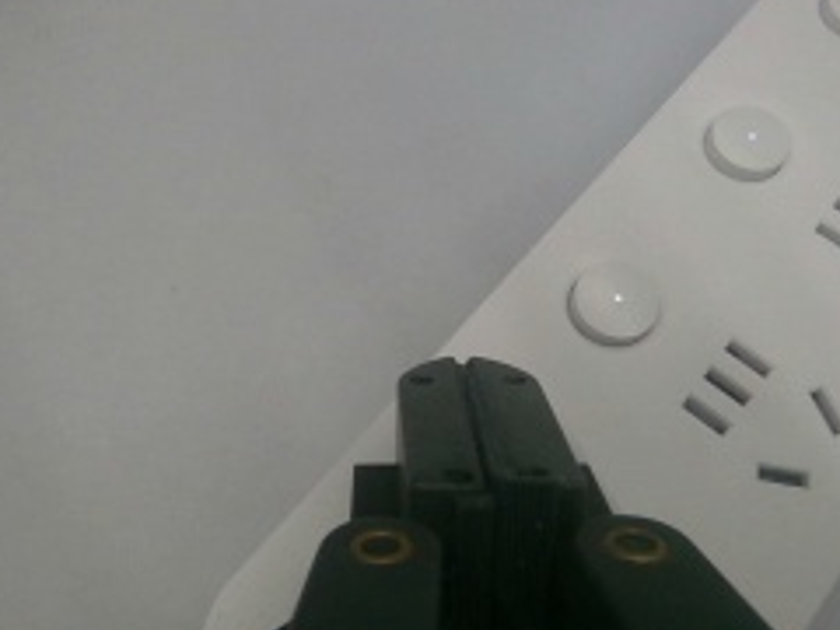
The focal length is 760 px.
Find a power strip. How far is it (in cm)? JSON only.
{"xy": [750, 309], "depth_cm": 12.5}
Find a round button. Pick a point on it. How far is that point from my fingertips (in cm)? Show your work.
Where the fingertips would meet: at (440, 418), depth ≈ 11.2 cm
Round button: at (750, 141), depth ≈ 13.5 cm
Ahead = object depth − fingertip depth = 13.5 − 11.2 = 2.3 cm
Right of the fingertips ≈ 5.7 cm
Down from the fingertips ≈ -4.8 cm
Total distance = √(ahead² + right² + down²) = √(2.3² + 5.7² + (-4.8)²) = 7.8 cm
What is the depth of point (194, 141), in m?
0.177
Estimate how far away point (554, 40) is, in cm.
18.8
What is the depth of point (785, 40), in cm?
14.6
